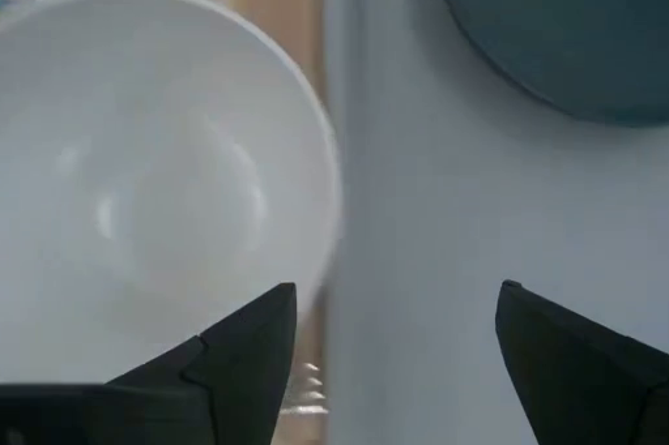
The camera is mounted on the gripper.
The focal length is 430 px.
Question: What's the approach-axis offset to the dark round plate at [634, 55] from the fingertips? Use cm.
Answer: Around 14.7 cm.

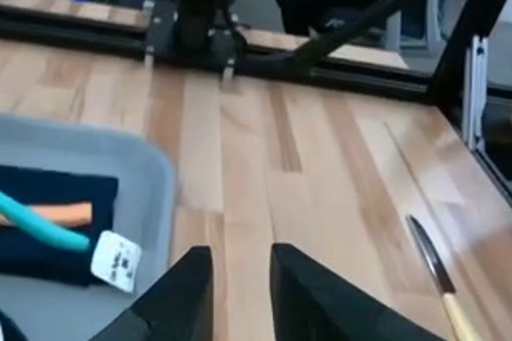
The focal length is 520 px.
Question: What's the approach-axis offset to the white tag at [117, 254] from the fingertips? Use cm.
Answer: Around 25.3 cm.

